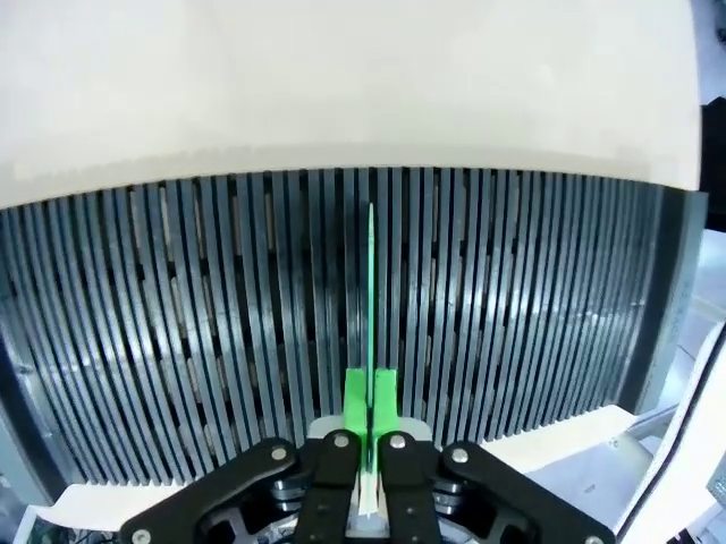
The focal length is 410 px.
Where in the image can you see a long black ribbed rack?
(170, 317)
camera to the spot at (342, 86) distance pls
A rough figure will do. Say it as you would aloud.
nineteen centimetres
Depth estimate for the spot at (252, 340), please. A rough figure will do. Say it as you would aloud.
twenty centimetres
